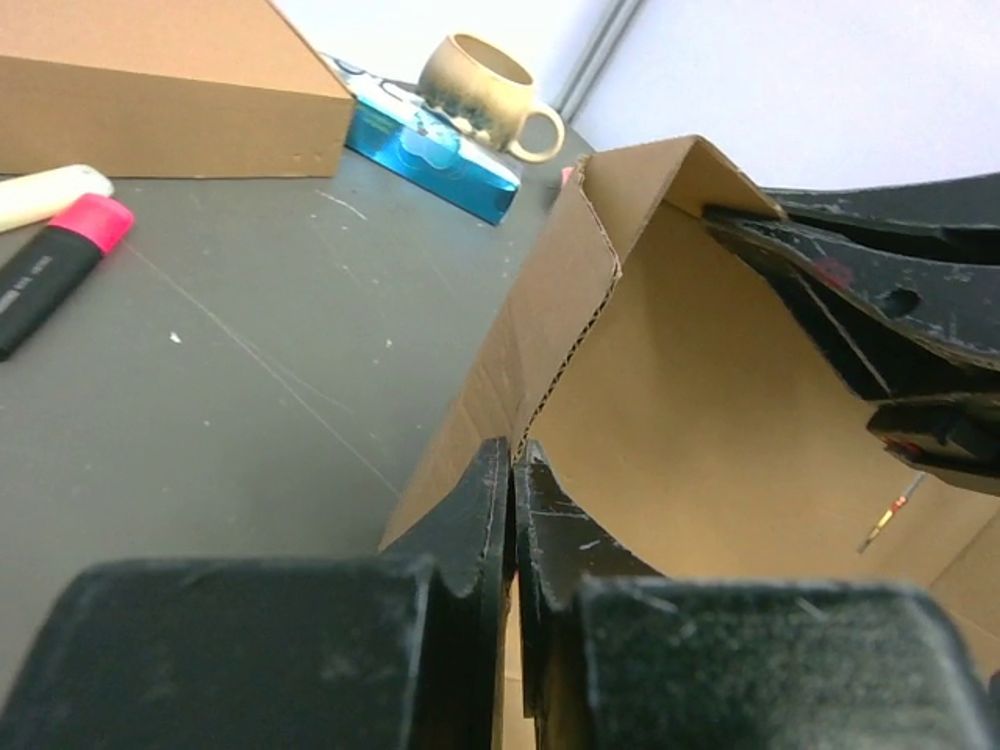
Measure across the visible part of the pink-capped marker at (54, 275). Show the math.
Physical size ≈ 2.9 cm
Endpoints: (25, 245), (71, 292)
Apparent size = √((71 - 25)² + (292 - 245)²) = 66 px
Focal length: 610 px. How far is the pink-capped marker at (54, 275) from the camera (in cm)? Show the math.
Distance = focal length × physical size / apparent size = 610 × 2.9 / 66 = 26.8 cm
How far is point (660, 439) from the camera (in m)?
0.254
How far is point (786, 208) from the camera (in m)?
0.175
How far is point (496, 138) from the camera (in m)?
0.535
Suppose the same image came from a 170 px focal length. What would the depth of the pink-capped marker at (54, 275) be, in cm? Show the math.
Distance = focal length × physical size / apparent size = 170 × 2.9 / 66 = 7.5 cm
